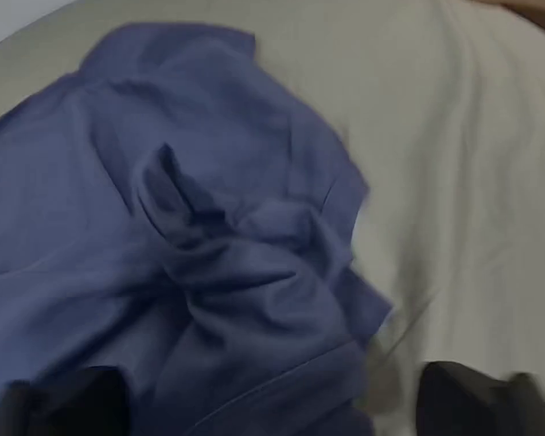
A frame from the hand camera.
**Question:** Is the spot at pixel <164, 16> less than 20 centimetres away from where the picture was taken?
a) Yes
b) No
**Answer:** b

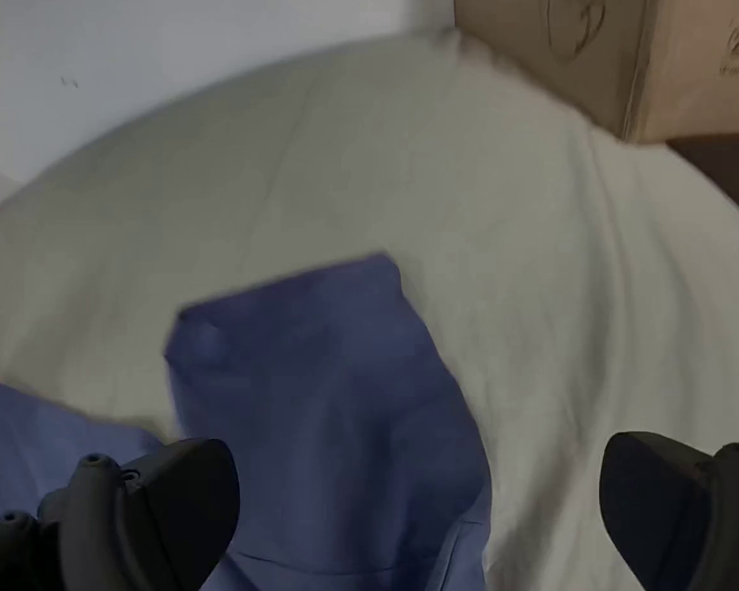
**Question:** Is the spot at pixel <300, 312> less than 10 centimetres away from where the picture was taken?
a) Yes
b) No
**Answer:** b

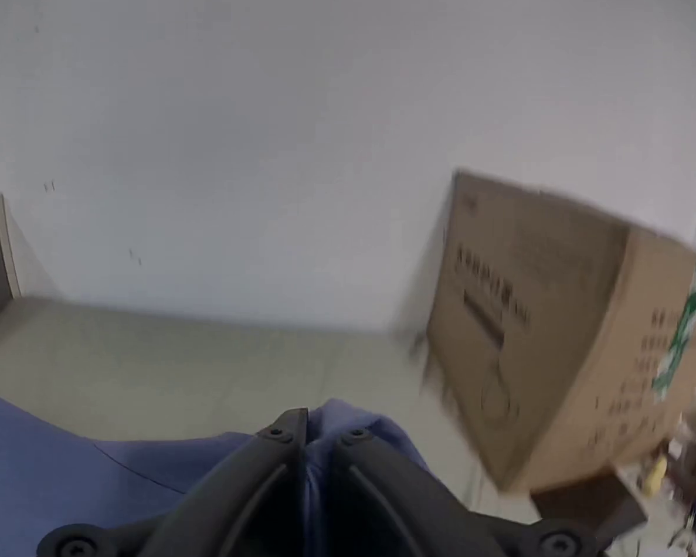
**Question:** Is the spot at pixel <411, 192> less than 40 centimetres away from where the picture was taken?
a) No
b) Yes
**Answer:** a

